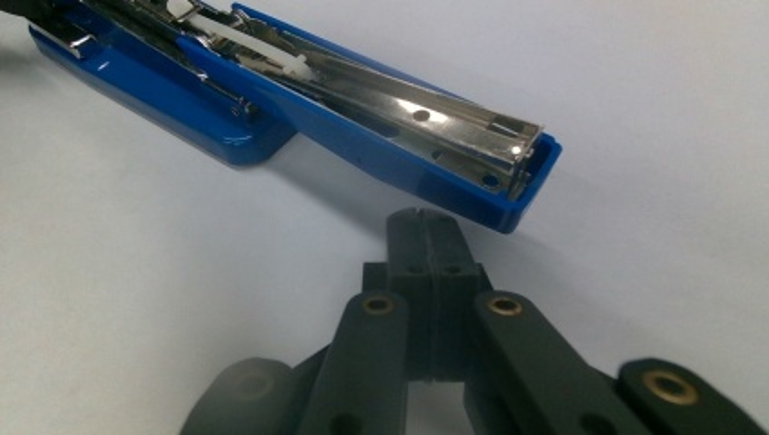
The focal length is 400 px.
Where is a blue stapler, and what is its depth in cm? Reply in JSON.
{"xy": [238, 80], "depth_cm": 11.5}
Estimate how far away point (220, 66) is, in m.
0.12
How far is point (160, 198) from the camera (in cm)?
12.8
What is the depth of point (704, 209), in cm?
12.3
